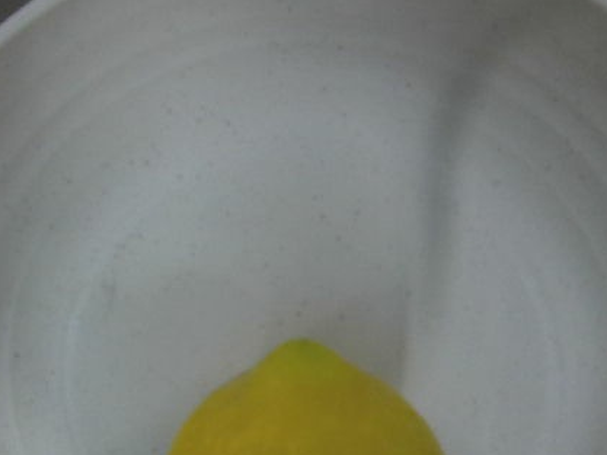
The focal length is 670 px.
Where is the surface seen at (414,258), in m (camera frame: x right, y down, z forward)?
(0.025, 0.007, 0.153)

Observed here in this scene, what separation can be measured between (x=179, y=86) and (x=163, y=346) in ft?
0.198

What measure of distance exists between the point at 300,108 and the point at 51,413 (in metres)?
0.095

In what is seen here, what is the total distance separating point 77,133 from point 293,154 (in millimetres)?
47

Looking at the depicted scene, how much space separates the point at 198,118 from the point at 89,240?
0.038 metres

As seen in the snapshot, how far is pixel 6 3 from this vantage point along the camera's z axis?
0.148m

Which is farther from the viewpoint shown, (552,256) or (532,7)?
(552,256)

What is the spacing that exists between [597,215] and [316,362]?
6.9cm

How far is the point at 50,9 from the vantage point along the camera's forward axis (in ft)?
0.403

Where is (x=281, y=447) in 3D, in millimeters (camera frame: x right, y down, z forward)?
(-4, 37, 112)

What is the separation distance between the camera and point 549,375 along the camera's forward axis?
0.516 ft

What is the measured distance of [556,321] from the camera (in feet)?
0.508

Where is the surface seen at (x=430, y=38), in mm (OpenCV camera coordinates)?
(25, -38, 138)

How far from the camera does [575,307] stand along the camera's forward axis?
0.154 meters

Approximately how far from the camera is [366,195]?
0.494ft

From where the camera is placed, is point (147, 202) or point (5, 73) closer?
point (5, 73)

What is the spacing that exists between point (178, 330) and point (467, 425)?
0.072 metres

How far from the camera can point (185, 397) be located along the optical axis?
0.159 m

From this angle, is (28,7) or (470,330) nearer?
(28,7)

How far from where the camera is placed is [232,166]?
14.9cm

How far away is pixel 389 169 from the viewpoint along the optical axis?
14.9cm
